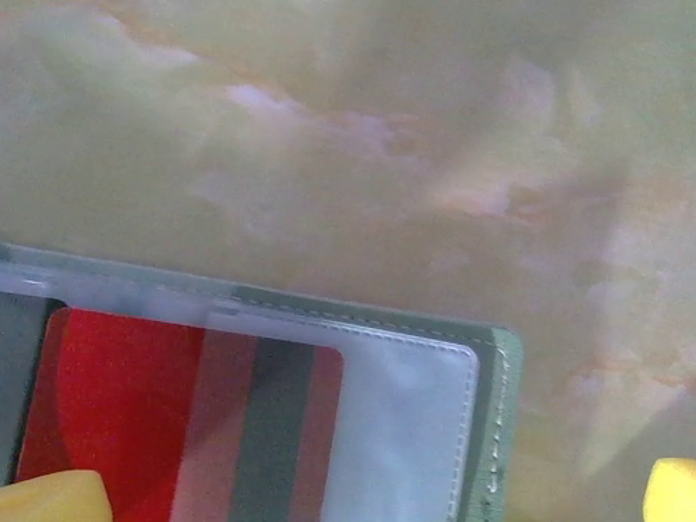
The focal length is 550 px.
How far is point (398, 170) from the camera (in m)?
0.12
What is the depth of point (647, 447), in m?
0.12
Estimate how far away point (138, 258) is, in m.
0.11
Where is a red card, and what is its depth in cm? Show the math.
Position in the image: (202, 426)
Endpoints: (22, 452), (323, 498)
Size in pixels = √((323 − 22)² + (498 − 452)²) = 304 px
True size ≈ 5.5 cm
Depth = focal length × true size / size in pixels = 550 × 5.5 / 304 = 10.0 cm
